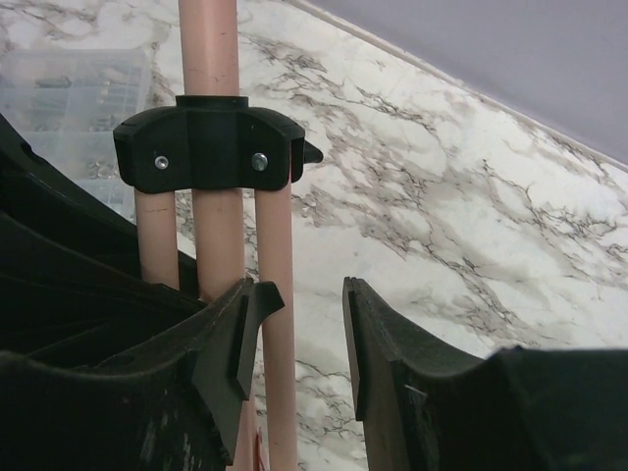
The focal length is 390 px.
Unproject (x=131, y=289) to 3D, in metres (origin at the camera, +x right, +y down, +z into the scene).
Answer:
(-0.058, 0.016, 0.120)

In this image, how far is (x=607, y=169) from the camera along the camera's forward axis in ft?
1.379

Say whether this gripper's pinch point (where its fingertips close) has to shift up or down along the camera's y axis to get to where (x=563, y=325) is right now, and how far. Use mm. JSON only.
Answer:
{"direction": "down", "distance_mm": 60}

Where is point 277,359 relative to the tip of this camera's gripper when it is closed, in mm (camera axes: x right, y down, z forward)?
(-10, 29, 6)

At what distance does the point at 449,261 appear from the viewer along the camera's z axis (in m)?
0.365

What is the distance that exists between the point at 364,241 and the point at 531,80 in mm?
267

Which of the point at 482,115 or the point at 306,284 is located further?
the point at 482,115

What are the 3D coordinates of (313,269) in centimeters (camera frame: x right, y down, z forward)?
(-0.3, 2.8, 35.3)

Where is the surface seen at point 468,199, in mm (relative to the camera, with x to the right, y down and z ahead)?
(155, -40, 393)

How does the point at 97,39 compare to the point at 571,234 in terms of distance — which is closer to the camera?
the point at 571,234

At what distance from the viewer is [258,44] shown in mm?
459

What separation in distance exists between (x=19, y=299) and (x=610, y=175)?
0.518 meters

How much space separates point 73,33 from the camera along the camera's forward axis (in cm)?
44.7

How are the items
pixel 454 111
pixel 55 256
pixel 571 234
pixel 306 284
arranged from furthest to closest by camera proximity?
pixel 454 111 → pixel 571 234 → pixel 306 284 → pixel 55 256

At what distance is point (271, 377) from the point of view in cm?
15.7

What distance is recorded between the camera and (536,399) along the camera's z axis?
30 mm

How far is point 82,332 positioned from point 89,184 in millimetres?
261

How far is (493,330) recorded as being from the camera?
34.1cm

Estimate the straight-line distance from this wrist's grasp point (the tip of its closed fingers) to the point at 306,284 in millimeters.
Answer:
199

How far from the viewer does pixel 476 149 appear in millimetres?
418

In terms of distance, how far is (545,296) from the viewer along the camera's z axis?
1.171 ft

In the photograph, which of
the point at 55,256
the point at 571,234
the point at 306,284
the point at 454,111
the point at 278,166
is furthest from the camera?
the point at 454,111

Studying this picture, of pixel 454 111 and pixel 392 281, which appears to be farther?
pixel 454 111

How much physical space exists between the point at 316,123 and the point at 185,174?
31.2 centimetres

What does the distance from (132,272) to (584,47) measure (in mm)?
443

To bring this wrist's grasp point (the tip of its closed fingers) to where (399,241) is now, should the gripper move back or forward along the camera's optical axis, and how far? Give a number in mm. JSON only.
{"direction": "forward", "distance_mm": 220}
